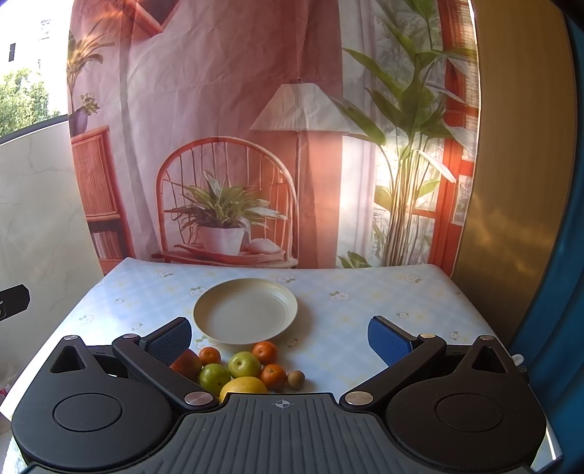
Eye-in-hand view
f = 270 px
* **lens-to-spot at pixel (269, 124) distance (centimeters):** 60.0
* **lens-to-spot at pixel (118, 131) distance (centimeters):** 62.1
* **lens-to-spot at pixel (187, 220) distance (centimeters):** 75.0
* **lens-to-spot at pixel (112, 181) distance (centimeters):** 69.9
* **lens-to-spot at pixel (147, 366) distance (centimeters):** 6.9
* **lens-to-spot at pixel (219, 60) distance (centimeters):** 52.6
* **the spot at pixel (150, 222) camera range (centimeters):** 76.5
